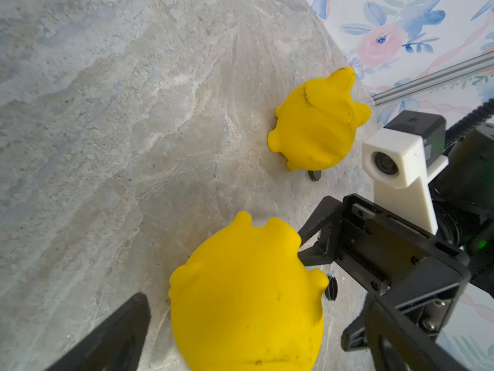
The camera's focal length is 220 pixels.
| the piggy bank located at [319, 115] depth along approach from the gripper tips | 19.2 centimeters |
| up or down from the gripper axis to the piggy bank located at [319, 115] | up |
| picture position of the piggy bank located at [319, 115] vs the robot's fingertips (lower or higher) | higher |
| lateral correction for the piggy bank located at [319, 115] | right |
